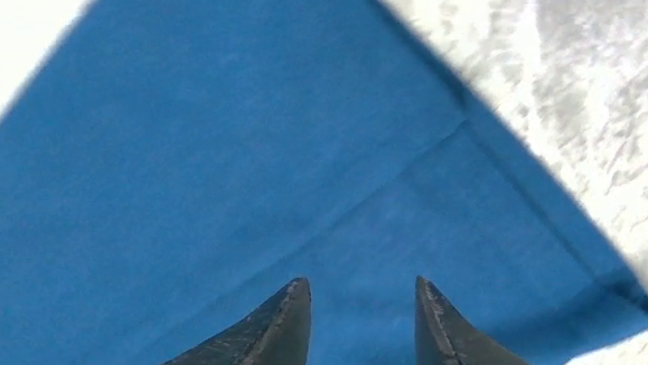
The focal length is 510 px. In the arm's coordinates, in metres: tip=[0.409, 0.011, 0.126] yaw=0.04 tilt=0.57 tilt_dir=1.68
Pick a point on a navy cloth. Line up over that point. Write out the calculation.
Navy cloth: at (236, 129)
Going straight down, the gripper lands at: (380, 200)
Error right in the image ~ -0.070 m
Error up in the image ~ 0.035 m
Image right, in the arm's axes = (cos(yaw), sin(yaw)) = (cos(0.04), sin(0.04)) = (0.999, 0.040)
Image up, in the arm's axes = (-sin(yaw), cos(yaw)) = (-0.040, 0.999)
Move = error right * image right + error up * image up = -0.070 * (0.999, 0.040) + 0.035 * (-0.040, 0.999) = (-0.071, 0.032) m
Target = tip + move = (0.409, 0.011) + (-0.071, 0.032) = (0.338, 0.043) m
Length of the move = sqrt((-0.071)**2 + 0.032**2) = 0.078 m
Lined up before the move (within 0.02 m)? 0.078 >= 0.02, so no
